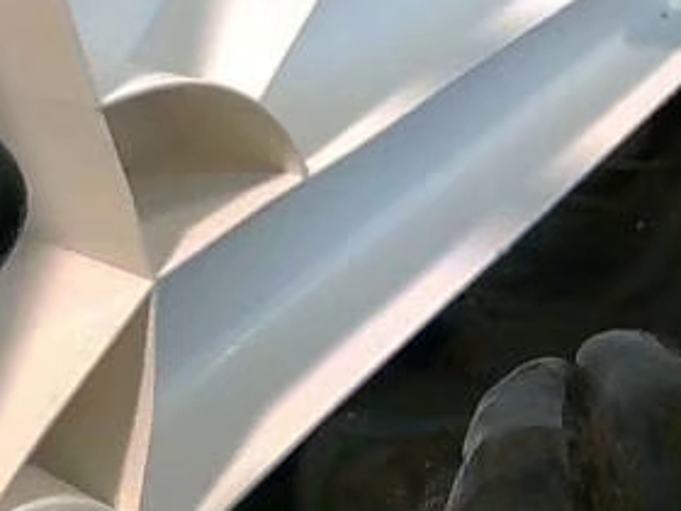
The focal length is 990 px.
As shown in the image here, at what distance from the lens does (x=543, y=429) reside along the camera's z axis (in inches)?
2.98

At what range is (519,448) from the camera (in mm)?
73

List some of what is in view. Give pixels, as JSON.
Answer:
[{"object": "ribbed underside", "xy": [453, 71]}]

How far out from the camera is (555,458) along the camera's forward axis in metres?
0.071

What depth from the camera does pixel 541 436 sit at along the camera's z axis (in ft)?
0.244

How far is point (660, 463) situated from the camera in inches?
2.54

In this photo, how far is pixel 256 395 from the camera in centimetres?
21.9

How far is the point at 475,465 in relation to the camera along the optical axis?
0.075 meters

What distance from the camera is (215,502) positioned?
0.194 metres
